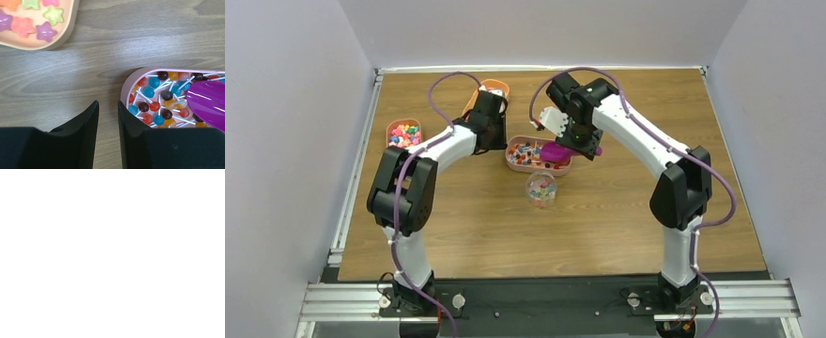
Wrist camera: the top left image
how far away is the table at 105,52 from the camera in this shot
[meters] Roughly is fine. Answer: ~0.18 m
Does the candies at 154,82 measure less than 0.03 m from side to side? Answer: yes
